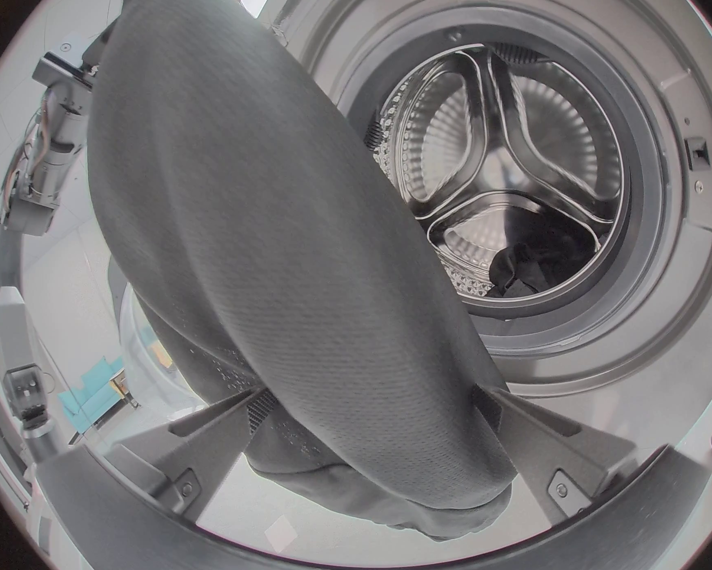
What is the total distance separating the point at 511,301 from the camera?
0.23 m

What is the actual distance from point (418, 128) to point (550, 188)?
0.989ft

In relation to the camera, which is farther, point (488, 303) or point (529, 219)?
point (529, 219)

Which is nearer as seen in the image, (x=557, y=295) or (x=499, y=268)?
(x=557, y=295)

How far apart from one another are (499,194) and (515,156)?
0.08m

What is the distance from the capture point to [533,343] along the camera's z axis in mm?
163

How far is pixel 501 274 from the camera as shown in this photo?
0.32 metres

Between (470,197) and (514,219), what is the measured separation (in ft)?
0.33

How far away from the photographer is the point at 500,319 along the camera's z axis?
0.762ft

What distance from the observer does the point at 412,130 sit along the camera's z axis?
1.313ft

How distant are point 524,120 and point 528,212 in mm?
173

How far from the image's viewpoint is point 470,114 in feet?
0.97

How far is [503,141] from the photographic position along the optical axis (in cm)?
27.6

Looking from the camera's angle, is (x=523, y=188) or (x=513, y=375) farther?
(x=523, y=188)

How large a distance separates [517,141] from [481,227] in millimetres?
194

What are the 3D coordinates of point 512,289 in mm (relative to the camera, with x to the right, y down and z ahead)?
(221, 7, 254)

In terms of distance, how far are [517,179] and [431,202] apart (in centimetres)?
20.2

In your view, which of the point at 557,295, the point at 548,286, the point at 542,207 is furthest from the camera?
the point at 542,207

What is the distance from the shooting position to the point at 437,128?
0.36 metres

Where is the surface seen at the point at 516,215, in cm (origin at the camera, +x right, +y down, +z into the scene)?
(31.8, -13.8, 34.0)

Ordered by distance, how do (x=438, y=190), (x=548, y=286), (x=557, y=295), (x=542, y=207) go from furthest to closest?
(x=438, y=190)
(x=542, y=207)
(x=548, y=286)
(x=557, y=295)

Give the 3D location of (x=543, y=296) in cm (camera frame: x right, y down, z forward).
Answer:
(21.9, 1.5, 19.4)

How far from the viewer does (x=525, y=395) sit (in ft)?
0.63
